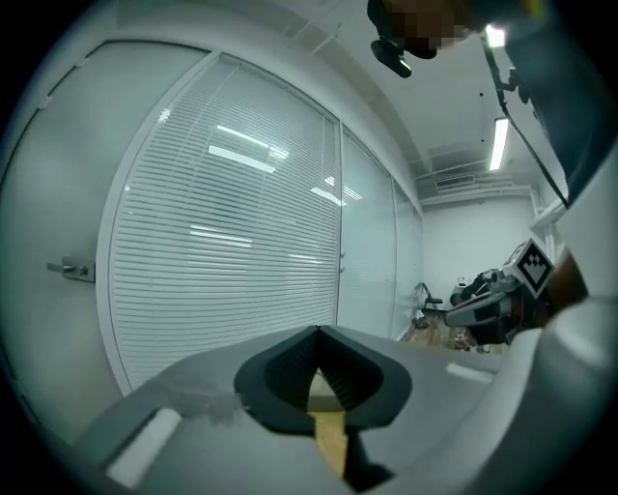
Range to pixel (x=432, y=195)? ~264.2 cm
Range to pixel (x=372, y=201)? ~125.9 cm
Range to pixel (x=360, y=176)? ~116.6 cm
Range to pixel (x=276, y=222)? ~67.6 cm
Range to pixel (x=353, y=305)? ~101.3 cm
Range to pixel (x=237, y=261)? ~55.3 cm
